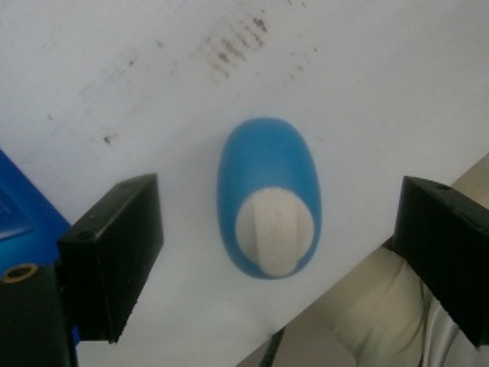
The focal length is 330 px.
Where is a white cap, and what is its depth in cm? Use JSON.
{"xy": [274, 230], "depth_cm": 13.0}
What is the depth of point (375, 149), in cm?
32.0
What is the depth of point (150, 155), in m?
0.318
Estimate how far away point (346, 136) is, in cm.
31.8
